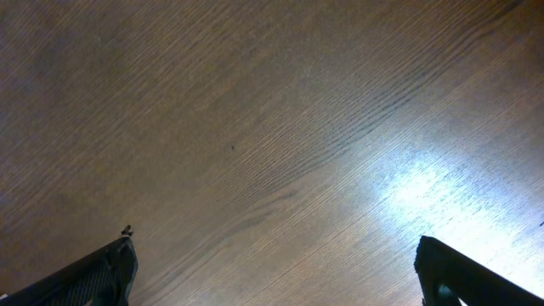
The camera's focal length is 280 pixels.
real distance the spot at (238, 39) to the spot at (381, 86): 6.0 in
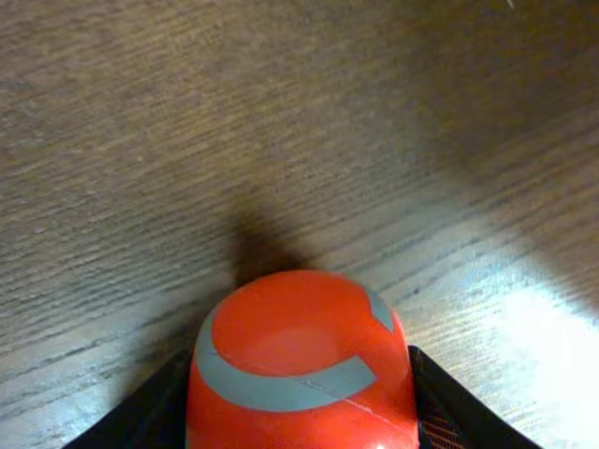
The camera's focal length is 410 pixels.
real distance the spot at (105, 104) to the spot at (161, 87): 0.6 in
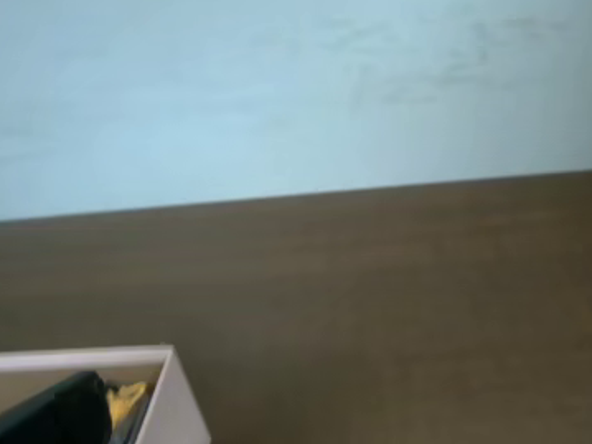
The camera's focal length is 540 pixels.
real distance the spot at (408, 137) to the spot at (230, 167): 8.6 in
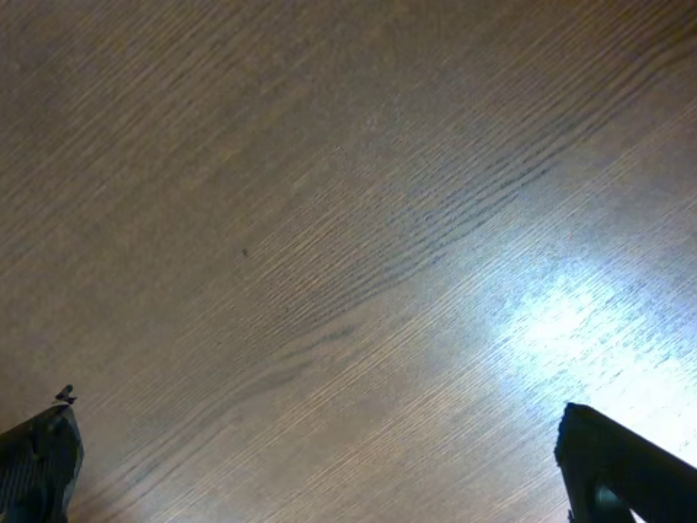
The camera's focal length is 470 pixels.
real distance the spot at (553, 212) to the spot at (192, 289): 9.2 in
